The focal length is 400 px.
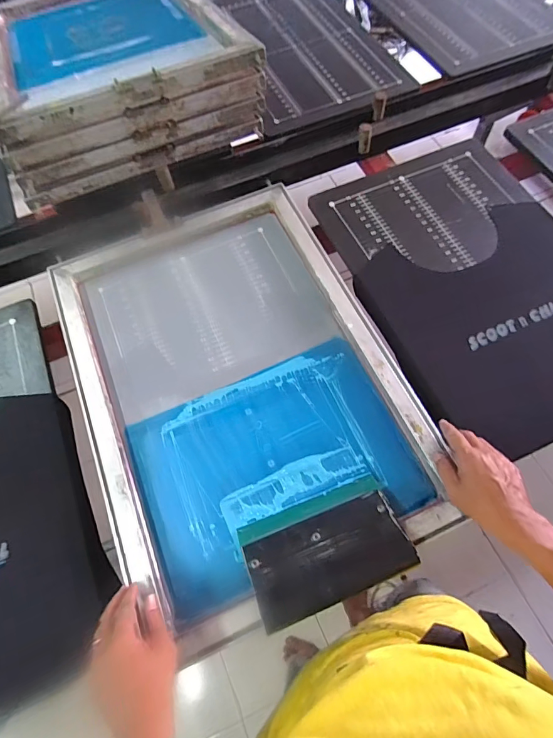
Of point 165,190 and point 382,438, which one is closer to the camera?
point 382,438

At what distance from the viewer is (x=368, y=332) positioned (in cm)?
62.7

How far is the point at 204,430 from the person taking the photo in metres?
0.608

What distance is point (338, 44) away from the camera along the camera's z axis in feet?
3.217

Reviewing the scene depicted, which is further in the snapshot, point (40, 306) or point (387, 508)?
point (40, 306)

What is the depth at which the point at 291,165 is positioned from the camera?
2.650ft

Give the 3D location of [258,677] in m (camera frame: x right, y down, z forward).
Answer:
(-0.050, 0.855, 1.099)

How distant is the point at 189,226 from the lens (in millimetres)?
741

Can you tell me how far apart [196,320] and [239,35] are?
513 mm

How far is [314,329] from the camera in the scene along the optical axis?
66.7 centimetres

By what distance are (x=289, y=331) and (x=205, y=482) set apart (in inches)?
10.93

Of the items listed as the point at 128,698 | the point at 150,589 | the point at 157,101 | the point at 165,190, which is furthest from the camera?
the point at 165,190

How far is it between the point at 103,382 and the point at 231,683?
959mm

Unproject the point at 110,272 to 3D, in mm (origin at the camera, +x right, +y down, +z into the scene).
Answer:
(-309, -181, 739)

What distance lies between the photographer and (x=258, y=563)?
50.2 cm

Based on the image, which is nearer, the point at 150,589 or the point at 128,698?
the point at 128,698

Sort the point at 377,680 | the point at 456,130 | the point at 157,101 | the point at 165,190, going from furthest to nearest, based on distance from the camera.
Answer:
1. the point at 456,130
2. the point at 165,190
3. the point at 157,101
4. the point at 377,680

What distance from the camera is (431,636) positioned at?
0.390 m

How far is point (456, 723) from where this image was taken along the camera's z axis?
27.6 centimetres

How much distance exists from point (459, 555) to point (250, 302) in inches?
37.65

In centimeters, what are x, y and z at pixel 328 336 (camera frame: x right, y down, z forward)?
(8.6, -5.4, 65.9)

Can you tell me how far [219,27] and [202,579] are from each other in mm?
940

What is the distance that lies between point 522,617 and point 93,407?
1171 mm
